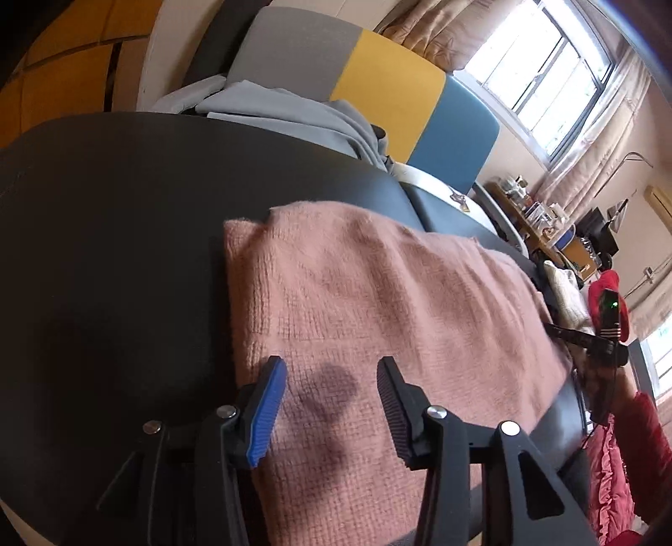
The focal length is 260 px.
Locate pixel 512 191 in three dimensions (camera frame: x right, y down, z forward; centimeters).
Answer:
(110.5, -61.3, 120.0)

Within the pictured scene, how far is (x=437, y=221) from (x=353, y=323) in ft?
1.08

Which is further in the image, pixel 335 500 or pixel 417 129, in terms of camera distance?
pixel 417 129

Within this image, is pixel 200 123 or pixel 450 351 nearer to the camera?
pixel 450 351

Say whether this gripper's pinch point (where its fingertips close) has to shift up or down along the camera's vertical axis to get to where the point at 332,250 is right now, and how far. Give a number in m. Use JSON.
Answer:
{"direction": "up", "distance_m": 0.069}

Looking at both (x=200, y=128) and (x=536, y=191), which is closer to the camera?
(x=200, y=128)

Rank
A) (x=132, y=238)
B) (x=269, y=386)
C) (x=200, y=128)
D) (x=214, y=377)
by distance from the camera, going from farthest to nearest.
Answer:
(x=200, y=128), (x=132, y=238), (x=214, y=377), (x=269, y=386)

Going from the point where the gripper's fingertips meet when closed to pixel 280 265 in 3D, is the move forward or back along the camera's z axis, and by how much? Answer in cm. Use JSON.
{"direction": "forward", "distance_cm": 4.5}

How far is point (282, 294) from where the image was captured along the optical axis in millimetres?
163

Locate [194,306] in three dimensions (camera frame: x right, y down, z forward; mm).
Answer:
(-92, 9, 159)

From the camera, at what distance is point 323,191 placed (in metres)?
0.31

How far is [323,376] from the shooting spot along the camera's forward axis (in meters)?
0.14

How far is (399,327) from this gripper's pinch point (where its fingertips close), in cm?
7.5

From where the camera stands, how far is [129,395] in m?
0.11

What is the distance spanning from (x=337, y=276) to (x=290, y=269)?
0.04 m

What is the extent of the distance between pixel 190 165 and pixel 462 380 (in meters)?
0.35

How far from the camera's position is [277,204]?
259 millimetres

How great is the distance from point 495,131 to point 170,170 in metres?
1.29

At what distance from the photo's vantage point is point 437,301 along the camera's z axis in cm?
22.5

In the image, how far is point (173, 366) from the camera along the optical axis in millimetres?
131

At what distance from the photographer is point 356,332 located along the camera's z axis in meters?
0.17

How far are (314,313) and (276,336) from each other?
33 mm

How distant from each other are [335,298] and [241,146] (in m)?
0.28

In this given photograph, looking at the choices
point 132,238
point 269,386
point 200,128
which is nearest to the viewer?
point 269,386

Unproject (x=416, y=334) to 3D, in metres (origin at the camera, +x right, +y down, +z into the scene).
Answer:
(0.065, 0.032, 0.186)

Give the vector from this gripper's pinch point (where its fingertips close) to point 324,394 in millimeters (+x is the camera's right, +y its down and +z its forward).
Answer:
(-3, 21, 5)

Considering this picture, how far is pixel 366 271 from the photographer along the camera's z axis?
20.7 centimetres
